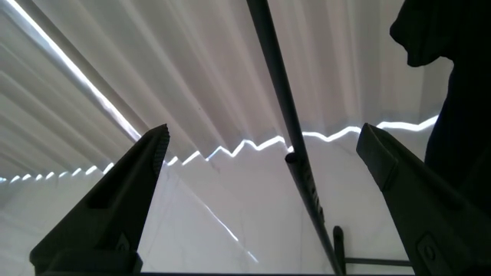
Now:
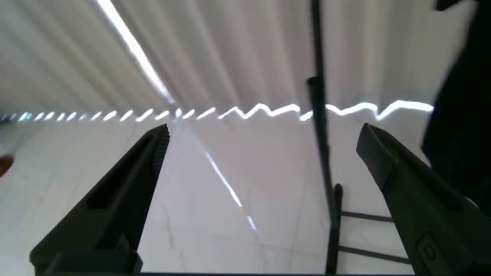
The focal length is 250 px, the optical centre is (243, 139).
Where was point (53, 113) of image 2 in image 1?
[29, 174]
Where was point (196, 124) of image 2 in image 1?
[182, 169]
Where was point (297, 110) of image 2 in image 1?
[283, 141]
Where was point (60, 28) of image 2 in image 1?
[27, 92]
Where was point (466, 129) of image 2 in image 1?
[464, 179]
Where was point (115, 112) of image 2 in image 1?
[95, 167]
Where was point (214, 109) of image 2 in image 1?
[198, 152]
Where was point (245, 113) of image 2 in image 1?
[231, 151]
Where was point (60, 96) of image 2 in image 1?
[36, 156]
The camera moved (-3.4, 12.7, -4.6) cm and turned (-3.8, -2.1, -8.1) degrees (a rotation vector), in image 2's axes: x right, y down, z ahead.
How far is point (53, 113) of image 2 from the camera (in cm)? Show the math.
Match in image 1: (29, 174)
Lens distortion: small
With the camera's turn undone = (29, 174) rotated by (3.8, 2.1, 8.1) degrees = (43, 128)
Parallax in y = 128 − 113 = 15 px
Pixels from centre = 128 − 139 = -11 px
Depth = (focal length × move down − pixels from centre × move ahead) ÷ parallax = (250 × 12.7 − (-11) × (-4.6)) ÷ 15 = (3175 − 50.6) ÷ 15 = 3124.4 ÷ 15 = 208.3 cm
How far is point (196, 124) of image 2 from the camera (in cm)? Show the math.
Match in image 1: (182, 169)
Lens distortion: small
With the camera's turn undone = (182, 169) rotated by (3.8, 2.1, 8.1) degrees = (189, 144)
Parallax in y = 144 − 124 = 20 px
Pixels from centre = 144 − 139 = 5 px
Depth = (focal length × move down − pixels from centre × move ahead) ÷ parallax = (250 × 12.7 − 5 × (-4.6)) ÷ 20 = (3175 − (-23)) ÷ 20 = 3198 ÷ 20 = 159.9 cm
